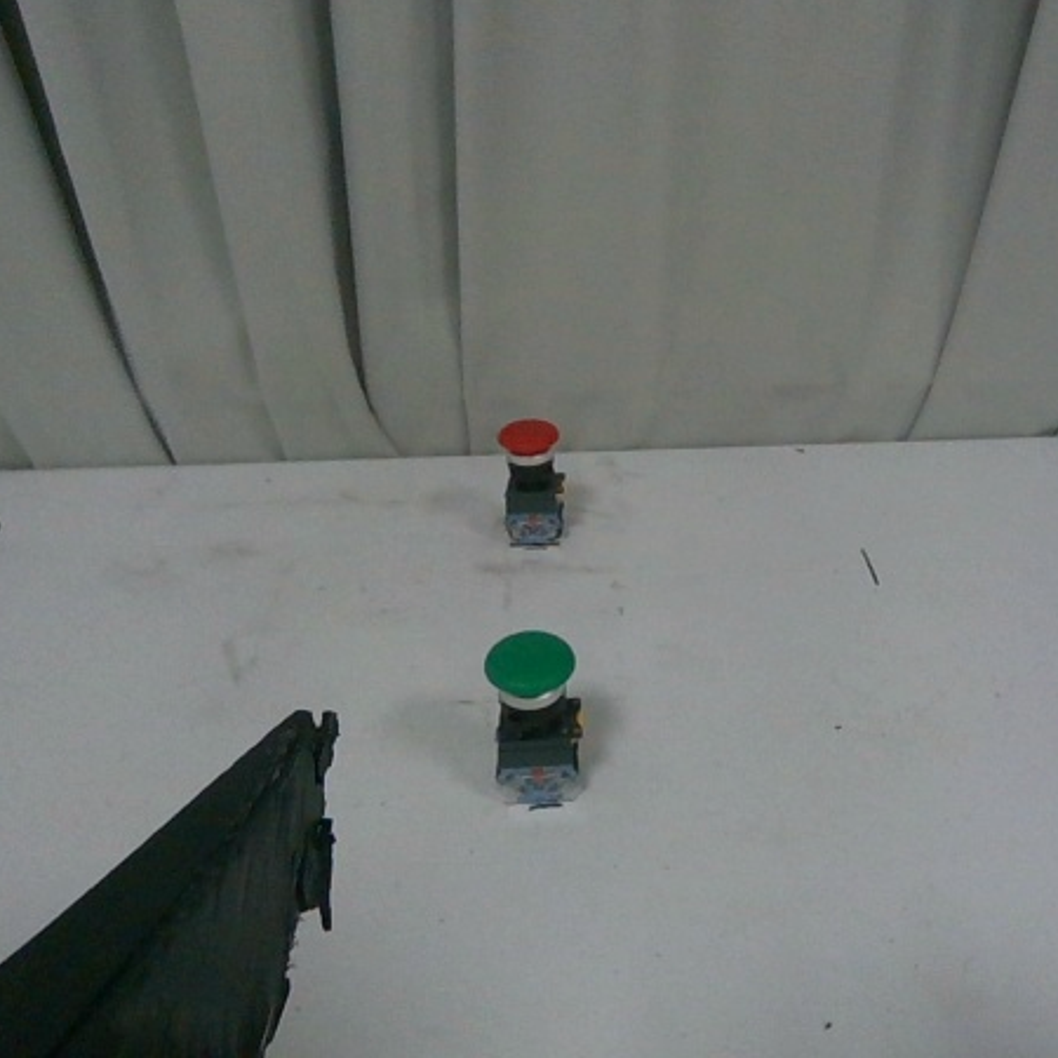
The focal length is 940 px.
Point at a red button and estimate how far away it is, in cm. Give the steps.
Position in the image: (530, 436)
Opposite edges: (499, 437), (558, 437)
Span in pixels = 558 - 499 = 59 px
Actual span ≈ 3.6 cm
Distance = focal length · actual span / span in pixels = 940 · 3.6 / 59 = 57.4 cm
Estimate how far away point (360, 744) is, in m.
0.457
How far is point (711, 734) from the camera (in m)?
0.457
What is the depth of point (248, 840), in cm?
8.0
